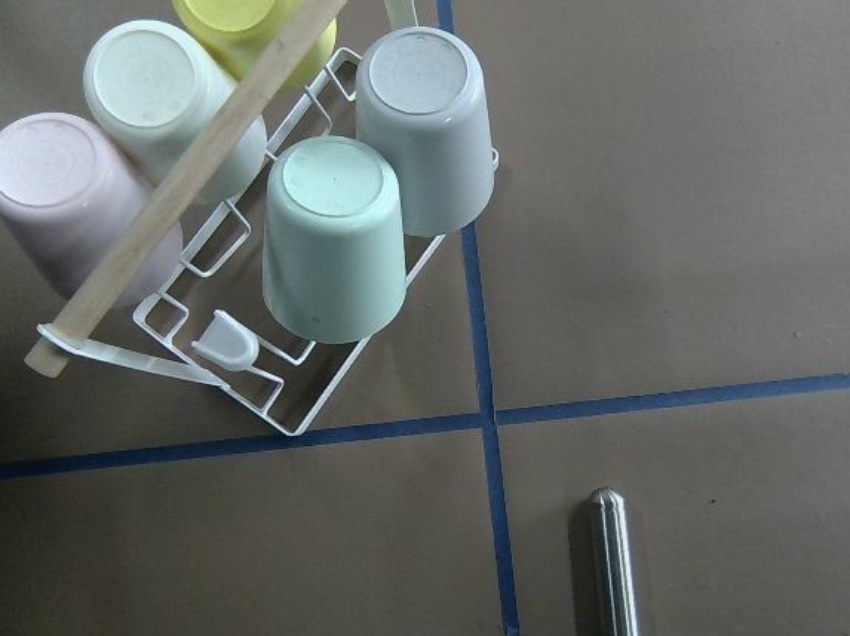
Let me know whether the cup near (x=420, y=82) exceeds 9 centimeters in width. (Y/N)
N
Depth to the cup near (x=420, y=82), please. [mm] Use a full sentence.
From where the picture was taken, the cup near (x=420, y=82) is about 300 millimeters away.
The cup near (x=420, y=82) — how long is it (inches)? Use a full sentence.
Taking its longest dimension, the cup near (x=420, y=82) measures about 3.9 inches.
